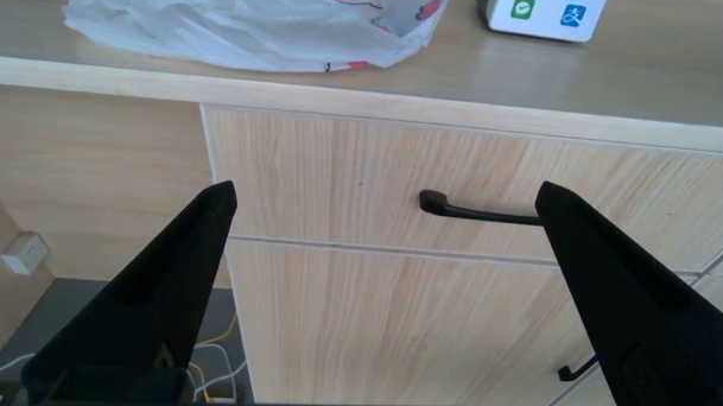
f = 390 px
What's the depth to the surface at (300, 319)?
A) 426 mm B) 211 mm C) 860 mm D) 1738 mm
A)

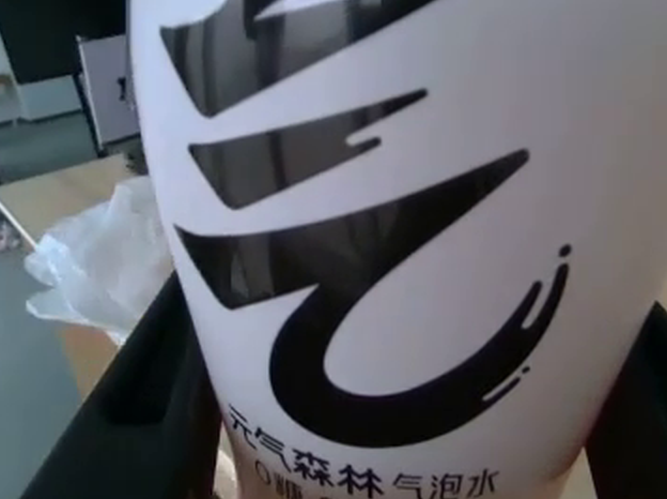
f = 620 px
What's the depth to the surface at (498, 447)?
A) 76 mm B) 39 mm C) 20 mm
A)

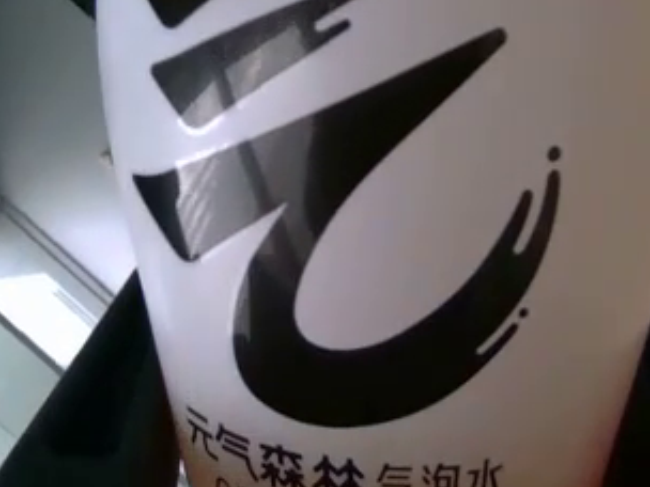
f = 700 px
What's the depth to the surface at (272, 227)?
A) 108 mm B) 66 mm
B)

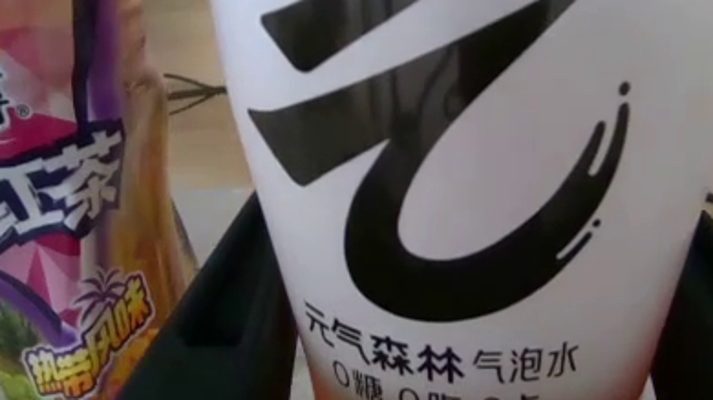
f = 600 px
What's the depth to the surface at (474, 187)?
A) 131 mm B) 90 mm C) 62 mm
C)

